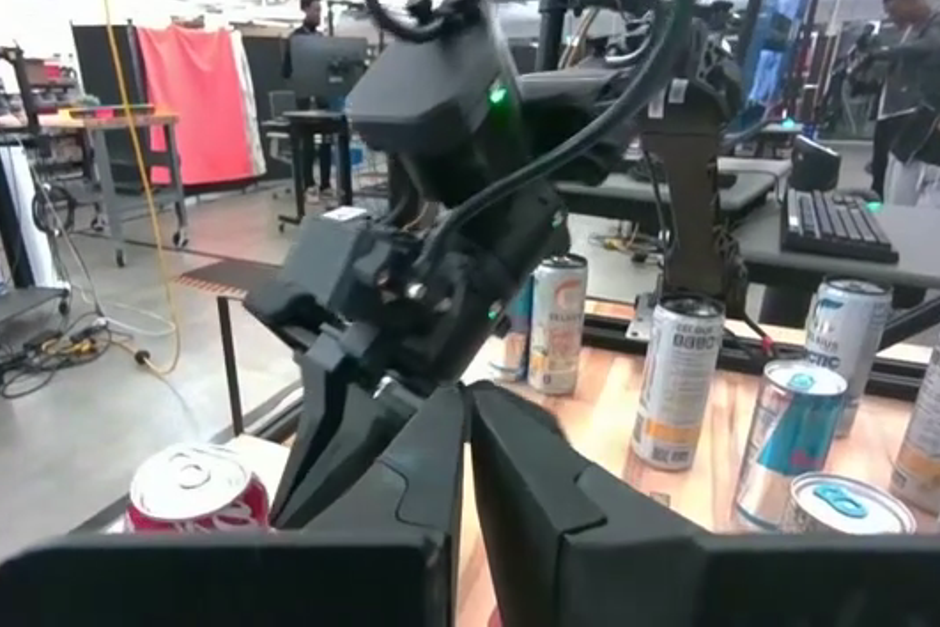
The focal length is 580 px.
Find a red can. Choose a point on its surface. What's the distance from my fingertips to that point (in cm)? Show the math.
Where the fingertips would meet: pixel (467, 414), depth ≈ 11.0 cm
Red can: pixel (199, 493), depth ≈ 25.2 cm
Ahead = object depth − fingertip depth = 25.2 − 11.0 = 14.2 cm
Right of the fingertips ≈ -10.5 cm
Down from the fingertips ≈ 6.0 cm
Straight-line distance = √(ahead² + right² + down²) = √(14.2² + (-10.5)² + 6.0²) = 18.7 cm
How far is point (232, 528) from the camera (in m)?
0.24
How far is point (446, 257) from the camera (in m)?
0.26
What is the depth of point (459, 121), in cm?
22.2
